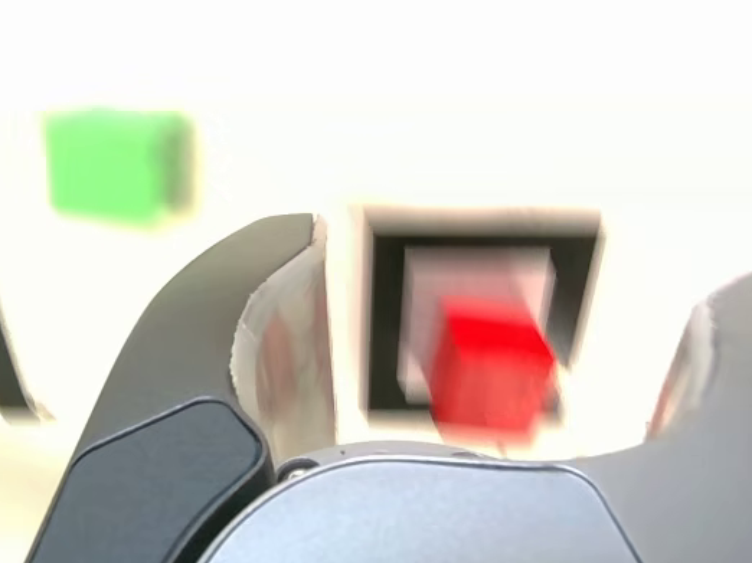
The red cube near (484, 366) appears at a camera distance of 217 millimeters.
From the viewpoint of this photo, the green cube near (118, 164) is 183 millimeters away.
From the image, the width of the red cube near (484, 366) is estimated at 51 millimeters.
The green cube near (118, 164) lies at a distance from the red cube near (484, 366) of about 152 millimeters.
